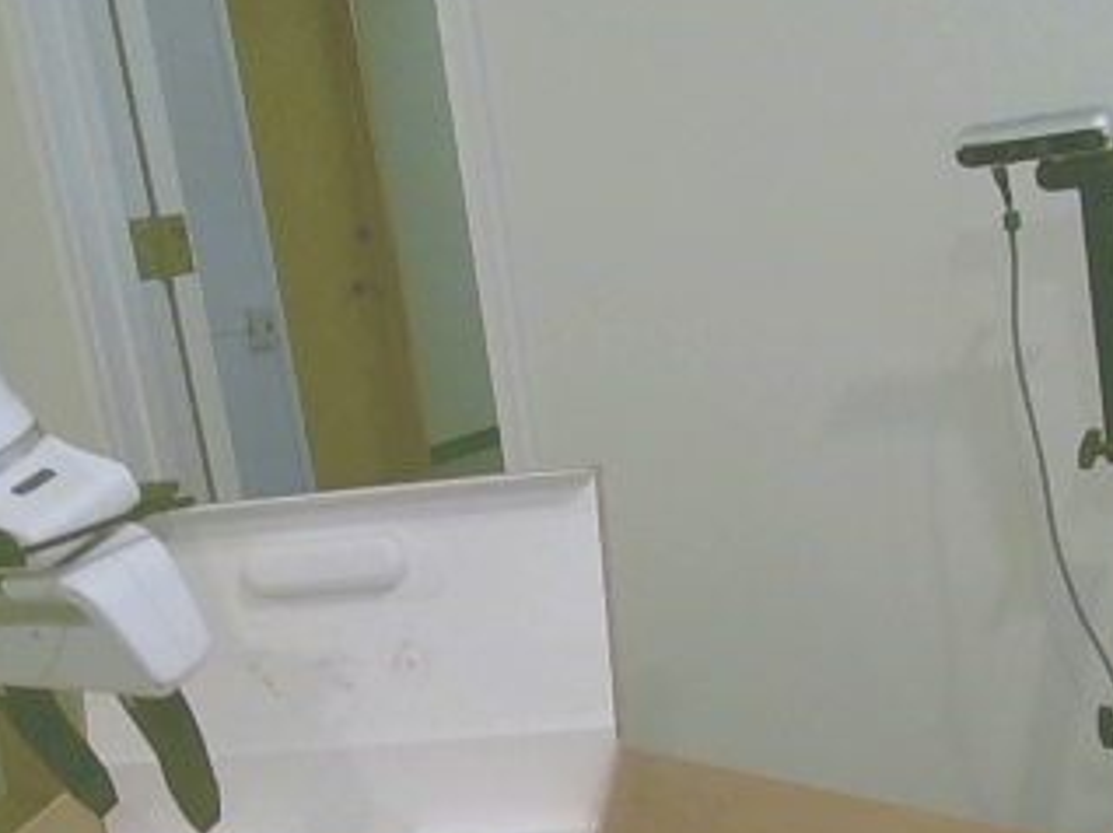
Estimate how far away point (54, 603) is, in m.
0.649
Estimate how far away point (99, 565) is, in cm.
61.7
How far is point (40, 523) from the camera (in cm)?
60.2
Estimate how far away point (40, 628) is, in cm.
66.3
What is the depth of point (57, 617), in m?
0.652
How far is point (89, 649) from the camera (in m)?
0.650
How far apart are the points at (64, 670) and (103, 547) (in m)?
0.085
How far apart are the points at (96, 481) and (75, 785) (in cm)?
21.0
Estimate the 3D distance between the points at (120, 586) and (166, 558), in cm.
2.7
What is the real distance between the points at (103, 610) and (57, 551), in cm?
3.3
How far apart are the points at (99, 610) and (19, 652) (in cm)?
9.9
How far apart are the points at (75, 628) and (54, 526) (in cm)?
6.3
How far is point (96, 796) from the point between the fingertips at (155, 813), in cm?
4.2
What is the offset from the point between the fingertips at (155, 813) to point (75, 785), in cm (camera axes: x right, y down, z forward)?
-4.6, -1.4, 0.6
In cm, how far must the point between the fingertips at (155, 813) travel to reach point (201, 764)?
6.2
